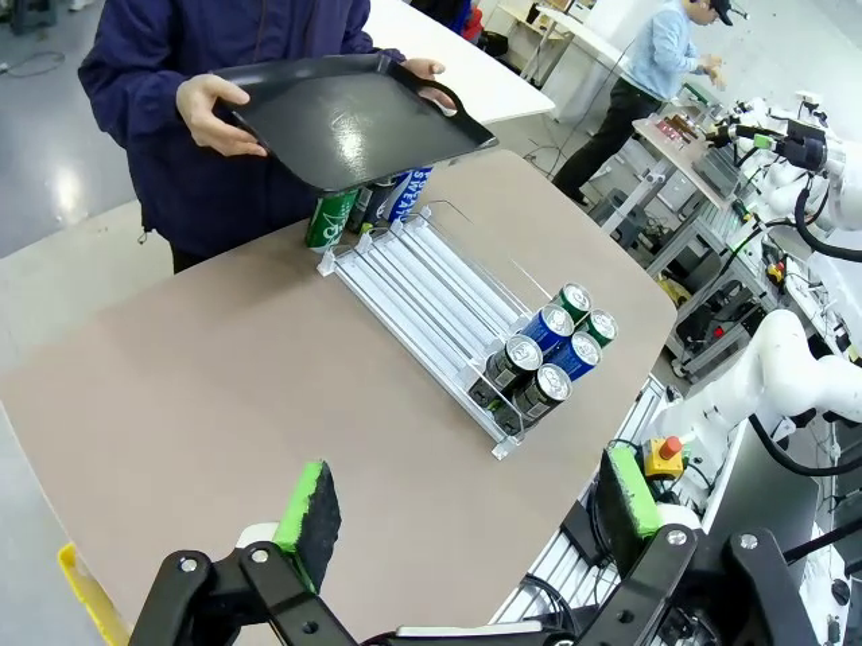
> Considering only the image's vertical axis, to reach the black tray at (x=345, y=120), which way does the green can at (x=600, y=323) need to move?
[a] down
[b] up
b
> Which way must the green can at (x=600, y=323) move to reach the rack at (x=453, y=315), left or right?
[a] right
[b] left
b
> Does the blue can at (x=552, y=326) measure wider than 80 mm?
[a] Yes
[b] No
b
